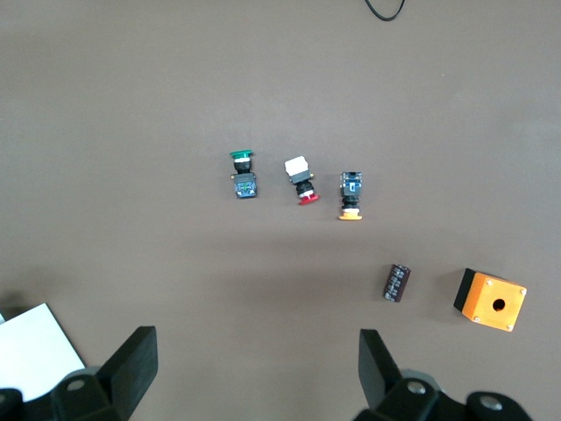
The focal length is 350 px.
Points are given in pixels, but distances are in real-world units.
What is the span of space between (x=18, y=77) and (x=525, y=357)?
104.0 cm

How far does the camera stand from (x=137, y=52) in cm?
58.6

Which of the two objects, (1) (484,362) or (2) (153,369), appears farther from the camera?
(1) (484,362)

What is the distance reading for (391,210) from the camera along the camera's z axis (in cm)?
60.8

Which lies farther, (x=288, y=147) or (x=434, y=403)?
(x=288, y=147)

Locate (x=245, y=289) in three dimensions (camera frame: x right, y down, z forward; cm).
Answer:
(-6.3, 14.3, 62.7)

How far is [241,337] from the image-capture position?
2.090 ft

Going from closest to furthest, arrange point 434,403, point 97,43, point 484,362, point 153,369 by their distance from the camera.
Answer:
point 434,403 → point 153,369 → point 97,43 → point 484,362

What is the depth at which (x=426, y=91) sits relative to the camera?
58.6 centimetres

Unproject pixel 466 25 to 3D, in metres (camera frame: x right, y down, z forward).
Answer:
(0.314, -0.312, 0.574)

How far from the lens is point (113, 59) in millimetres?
588

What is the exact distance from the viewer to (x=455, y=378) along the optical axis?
2.100 feet

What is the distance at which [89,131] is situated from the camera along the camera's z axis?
602 mm

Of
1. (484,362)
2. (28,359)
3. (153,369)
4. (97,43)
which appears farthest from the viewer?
(484,362)

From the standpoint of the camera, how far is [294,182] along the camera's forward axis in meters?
0.58

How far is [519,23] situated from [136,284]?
80.4 cm

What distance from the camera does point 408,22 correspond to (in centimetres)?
57.5

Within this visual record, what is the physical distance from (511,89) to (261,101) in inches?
16.90

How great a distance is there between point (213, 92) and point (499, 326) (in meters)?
0.62

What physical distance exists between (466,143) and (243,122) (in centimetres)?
38.8

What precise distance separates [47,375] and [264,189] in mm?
472

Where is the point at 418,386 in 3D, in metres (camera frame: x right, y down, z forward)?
(0.042, 0.053, 0.103)

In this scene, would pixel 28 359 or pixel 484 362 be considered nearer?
pixel 28 359
